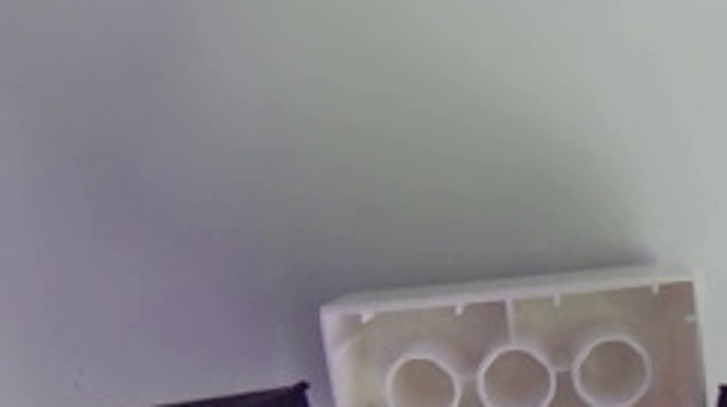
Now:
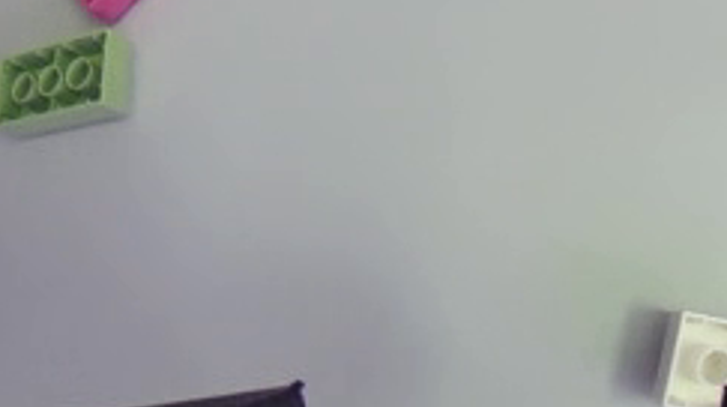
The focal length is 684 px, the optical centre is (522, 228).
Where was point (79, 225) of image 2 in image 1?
[260, 65]
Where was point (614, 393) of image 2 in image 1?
out of view
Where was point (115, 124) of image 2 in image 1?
out of view
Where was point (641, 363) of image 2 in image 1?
out of view
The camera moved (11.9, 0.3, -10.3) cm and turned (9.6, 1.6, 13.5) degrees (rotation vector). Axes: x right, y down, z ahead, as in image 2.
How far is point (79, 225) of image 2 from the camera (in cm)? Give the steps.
In image 1: (260, 65)
Lens distortion: too large to triangulate
Estimated depth ≈ 23.7 cm
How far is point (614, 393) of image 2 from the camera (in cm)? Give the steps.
In image 1: out of view, so can't triangulate
Estimated depth ≈ 22.7 cm
